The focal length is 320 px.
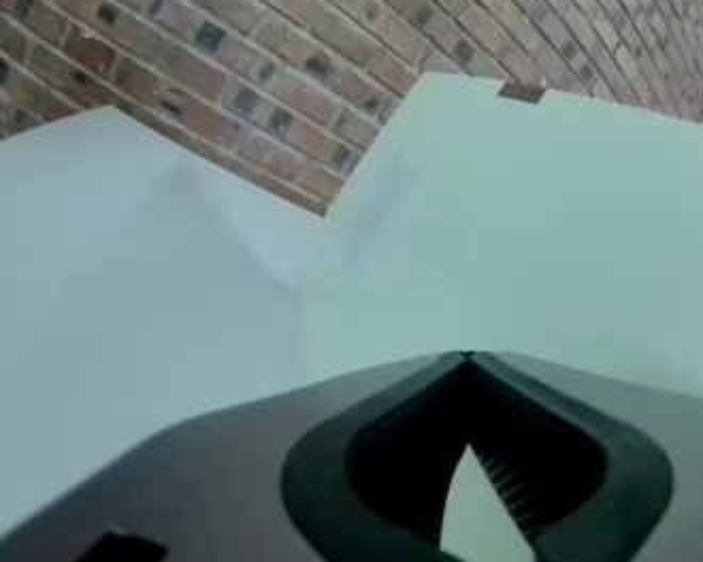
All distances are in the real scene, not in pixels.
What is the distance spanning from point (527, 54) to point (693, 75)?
0.724m

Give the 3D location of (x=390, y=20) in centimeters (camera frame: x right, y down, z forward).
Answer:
(3.5, -42.5, 42.5)

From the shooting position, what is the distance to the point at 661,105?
0.536 meters

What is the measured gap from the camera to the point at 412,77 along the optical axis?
486mm

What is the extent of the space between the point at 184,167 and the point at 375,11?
387mm

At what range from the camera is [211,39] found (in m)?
0.429

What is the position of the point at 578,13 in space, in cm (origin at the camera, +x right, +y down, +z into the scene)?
(44.3, -55.8, 40.1)

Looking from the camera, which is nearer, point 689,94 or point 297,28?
point 297,28

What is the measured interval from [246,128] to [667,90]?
1.112m

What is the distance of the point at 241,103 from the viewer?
1.617 ft

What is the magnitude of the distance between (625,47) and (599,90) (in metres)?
0.144

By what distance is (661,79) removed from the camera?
0.488m

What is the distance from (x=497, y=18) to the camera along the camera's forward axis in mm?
418

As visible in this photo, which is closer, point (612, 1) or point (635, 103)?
point (612, 1)

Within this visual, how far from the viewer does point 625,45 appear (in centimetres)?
43.7

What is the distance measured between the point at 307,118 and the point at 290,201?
0.154 meters

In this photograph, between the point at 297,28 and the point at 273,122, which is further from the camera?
the point at 273,122

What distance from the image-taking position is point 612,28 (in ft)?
1.357

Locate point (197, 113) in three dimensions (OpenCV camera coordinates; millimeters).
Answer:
(-270, -252, 496)

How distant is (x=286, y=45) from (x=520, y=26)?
1.459 ft

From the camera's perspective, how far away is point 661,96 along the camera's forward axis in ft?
1.703
